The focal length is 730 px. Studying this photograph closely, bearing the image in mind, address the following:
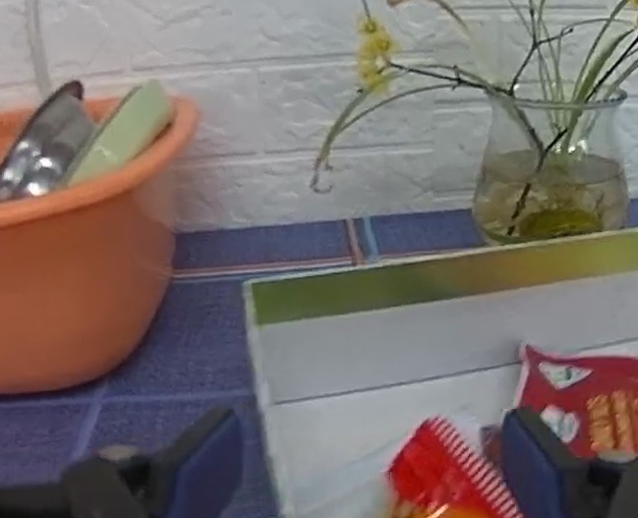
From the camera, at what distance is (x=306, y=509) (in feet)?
0.944

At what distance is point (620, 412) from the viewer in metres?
0.288

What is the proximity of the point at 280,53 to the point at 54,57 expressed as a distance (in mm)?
182

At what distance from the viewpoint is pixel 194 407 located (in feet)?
1.201

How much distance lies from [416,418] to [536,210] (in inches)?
7.71

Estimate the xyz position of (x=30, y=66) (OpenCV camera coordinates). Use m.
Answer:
(-0.235, -0.152, 0.545)

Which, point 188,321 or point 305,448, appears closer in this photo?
point 305,448

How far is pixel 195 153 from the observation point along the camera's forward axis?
57.9cm

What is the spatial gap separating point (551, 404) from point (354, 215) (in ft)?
1.054

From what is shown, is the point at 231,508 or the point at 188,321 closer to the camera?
the point at 231,508

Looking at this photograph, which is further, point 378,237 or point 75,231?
point 378,237

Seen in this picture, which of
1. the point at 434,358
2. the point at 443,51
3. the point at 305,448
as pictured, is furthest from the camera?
the point at 443,51

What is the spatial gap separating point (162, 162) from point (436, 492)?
0.222m

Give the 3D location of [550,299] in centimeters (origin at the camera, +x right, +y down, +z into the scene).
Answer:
(11.7, 2.1, 36.0)

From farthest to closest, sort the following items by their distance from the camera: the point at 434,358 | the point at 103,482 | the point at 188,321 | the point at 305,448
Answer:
the point at 188,321 > the point at 434,358 > the point at 305,448 > the point at 103,482

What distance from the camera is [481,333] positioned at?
360 millimetres

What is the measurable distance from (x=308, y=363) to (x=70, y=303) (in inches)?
4.79

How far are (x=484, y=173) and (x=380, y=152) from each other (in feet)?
0.405

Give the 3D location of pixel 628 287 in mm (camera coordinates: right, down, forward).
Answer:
(164, 16, 365)

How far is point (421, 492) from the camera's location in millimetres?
211

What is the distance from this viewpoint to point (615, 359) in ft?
1.138

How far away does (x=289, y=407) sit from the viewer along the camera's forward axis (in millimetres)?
356

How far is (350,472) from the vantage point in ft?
1.013
